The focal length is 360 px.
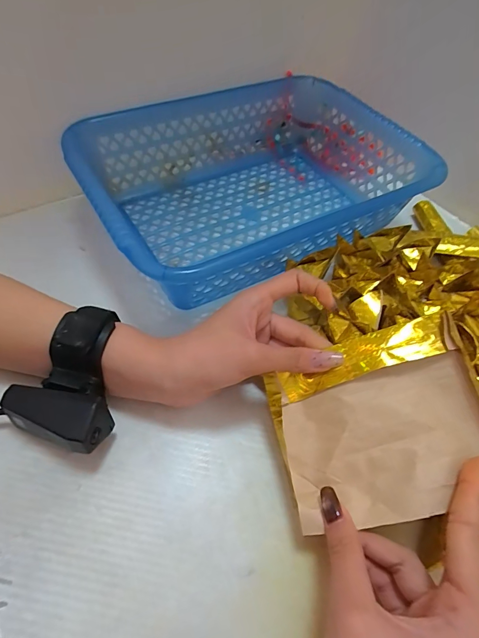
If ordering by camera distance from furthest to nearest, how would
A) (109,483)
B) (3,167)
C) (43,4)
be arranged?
(3,167), (109,483), (43,4)

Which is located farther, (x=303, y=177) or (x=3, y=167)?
(x=303, y=177)

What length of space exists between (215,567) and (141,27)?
31.9cm

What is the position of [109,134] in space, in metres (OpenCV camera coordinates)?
(-0.134, -0.191, 0.374)

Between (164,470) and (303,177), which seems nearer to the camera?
(164,470)

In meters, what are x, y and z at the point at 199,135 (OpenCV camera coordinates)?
(-0.047, -0.216, 0.427)

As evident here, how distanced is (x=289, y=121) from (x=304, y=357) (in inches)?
14.54

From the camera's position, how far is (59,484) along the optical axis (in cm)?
24.6

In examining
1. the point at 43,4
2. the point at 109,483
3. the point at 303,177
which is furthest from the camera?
the point at 303,177

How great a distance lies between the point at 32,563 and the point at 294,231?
0.939 feet

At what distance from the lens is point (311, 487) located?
0.776 ft

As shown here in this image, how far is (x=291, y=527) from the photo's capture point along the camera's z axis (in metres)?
0.243

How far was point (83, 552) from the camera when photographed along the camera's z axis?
227 millimetres

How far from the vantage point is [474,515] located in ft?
0.619

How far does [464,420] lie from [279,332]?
5.13 inches

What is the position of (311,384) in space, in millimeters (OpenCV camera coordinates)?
(50, 46, 254)

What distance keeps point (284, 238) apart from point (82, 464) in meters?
0.224

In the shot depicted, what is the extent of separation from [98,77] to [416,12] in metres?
0.333

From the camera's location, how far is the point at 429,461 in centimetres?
21.8

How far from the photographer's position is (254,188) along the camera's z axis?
0.450m

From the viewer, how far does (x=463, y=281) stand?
358 mm

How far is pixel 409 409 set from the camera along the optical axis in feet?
0.755

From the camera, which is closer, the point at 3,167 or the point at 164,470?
the point at 164,470
